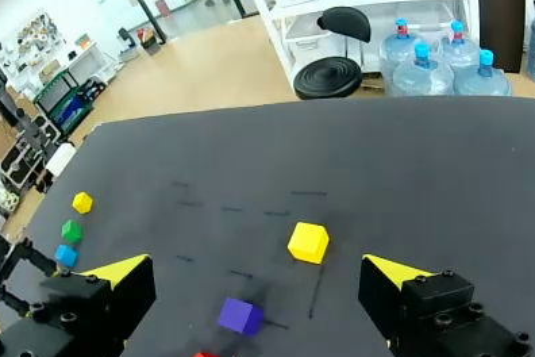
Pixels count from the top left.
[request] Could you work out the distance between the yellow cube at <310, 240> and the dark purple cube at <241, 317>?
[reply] Around 102mm
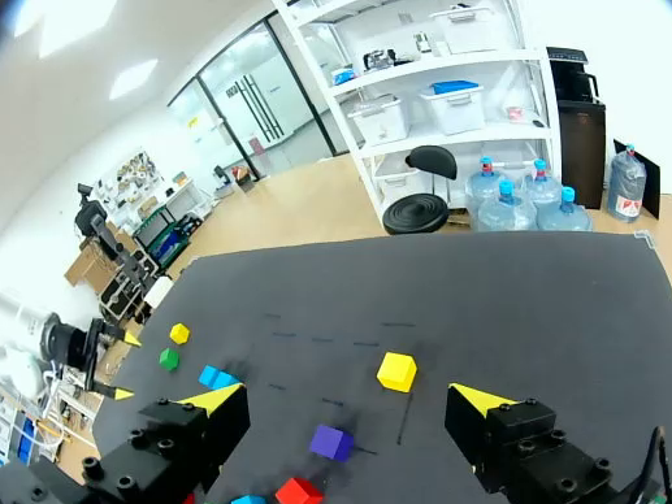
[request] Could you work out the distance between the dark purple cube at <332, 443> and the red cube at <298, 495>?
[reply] Around 67mm
